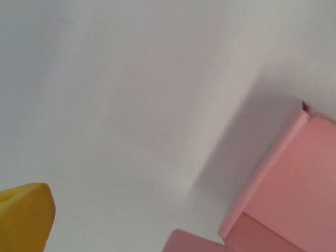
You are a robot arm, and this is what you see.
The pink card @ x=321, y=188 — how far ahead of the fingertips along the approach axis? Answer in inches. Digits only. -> 3.7
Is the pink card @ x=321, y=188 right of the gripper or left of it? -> right
